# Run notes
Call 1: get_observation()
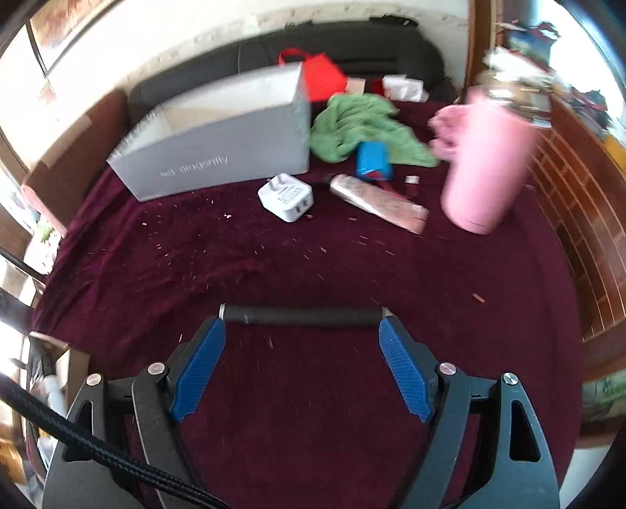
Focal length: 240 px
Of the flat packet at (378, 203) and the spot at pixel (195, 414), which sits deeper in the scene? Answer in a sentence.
Between the flat packet at (378, 203) and the spot at pixel (195, 414), the one lying at greater depth is the flat packet at (378, 203).
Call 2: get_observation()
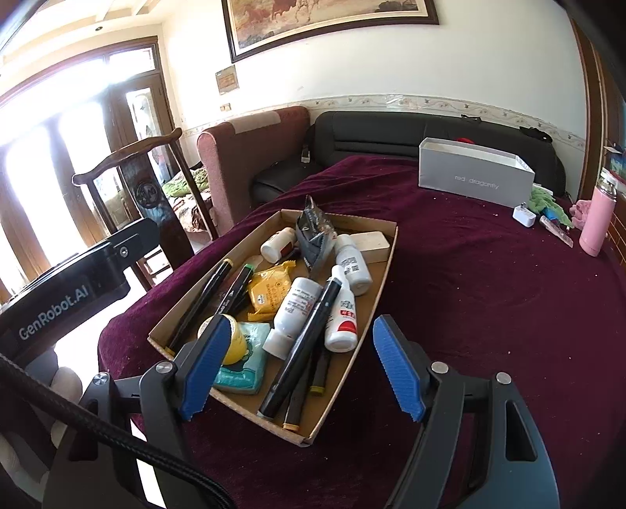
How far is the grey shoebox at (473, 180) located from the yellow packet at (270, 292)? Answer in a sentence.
The estimated distance from the yellow packet at (270, 292) to the grey shoebox at (473, 180) is 48.0 centimetres.
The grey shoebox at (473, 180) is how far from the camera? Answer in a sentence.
The grey shoebox at (473, 180) has a depth from the camera of 40.7 centimetres.
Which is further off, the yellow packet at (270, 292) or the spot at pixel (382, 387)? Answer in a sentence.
Of the two, the yellow packet at (270, 292) and the spot at pixel (382, 387), the farther is the yellow packet at (270, 292).
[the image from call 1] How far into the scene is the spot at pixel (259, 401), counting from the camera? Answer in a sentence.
The spot at pixel (259, 401) is at a depth of 16.7 centimetres.
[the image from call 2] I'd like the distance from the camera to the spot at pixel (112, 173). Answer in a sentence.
The camera sees the spot at pixel (112, 173) at a depth of 204.8 centimetres.
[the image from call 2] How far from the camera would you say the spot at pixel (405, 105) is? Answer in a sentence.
The distance between the lens and the spot at pixel (405, 105) is 132.6 centimetres.
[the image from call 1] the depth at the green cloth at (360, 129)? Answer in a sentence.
Looking through the camera, the green cloth at (360, 129) is about 28.3 centimetres away.
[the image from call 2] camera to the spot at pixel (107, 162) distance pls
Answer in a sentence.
Relative to the camera, the spot at pixel (107, 162) sits at a depth of 53.5 centimetres.
